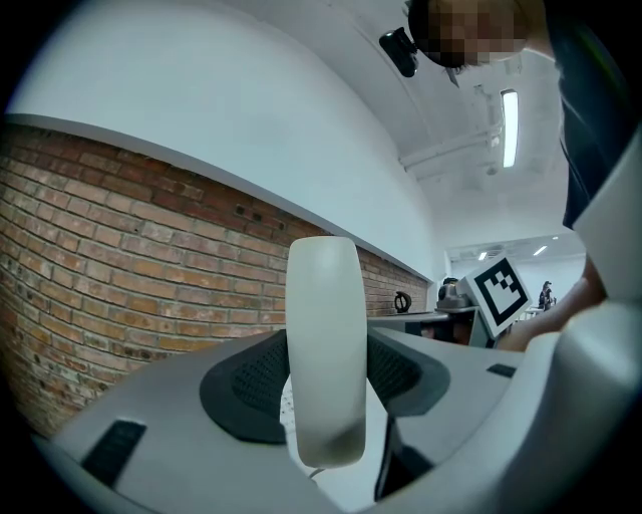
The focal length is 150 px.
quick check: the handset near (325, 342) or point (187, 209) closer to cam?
the handset near (325, 342)
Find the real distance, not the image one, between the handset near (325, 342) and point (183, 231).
about 58.9 cm
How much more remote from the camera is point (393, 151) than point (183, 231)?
about 112.7 cm
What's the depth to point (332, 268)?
about 8.9 cm
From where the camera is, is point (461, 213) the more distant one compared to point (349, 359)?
yes
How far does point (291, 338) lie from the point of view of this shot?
about 7.9 cm
